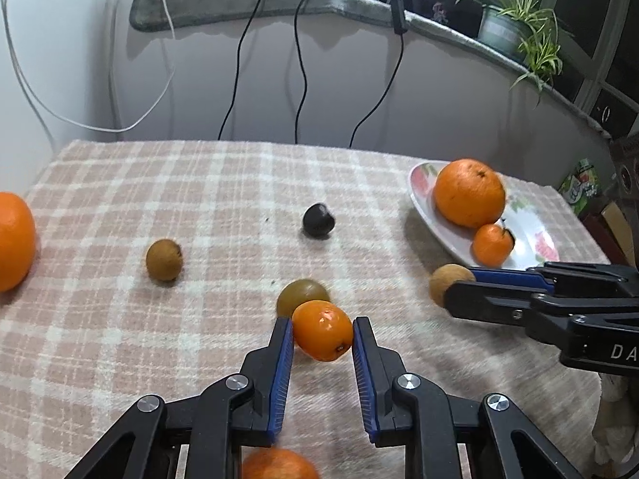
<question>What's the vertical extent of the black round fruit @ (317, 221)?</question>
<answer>0.017 meters</answer>
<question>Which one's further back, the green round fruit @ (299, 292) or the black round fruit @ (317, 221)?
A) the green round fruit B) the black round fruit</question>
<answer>B</answer>
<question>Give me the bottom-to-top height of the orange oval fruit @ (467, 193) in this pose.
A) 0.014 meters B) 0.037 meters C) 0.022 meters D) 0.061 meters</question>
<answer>D</answer>
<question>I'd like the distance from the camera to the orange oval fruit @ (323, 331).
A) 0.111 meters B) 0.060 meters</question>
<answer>A</answer>
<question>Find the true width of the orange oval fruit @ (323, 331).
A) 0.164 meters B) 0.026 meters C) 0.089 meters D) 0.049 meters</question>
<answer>B</answer>
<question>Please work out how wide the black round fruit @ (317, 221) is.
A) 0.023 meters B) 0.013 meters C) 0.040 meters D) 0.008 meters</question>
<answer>A</answer>
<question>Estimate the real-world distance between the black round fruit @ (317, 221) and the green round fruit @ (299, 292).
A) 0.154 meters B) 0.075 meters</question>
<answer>B</answer>
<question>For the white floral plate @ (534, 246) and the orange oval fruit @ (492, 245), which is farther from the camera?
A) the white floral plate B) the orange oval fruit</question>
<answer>A</answer>
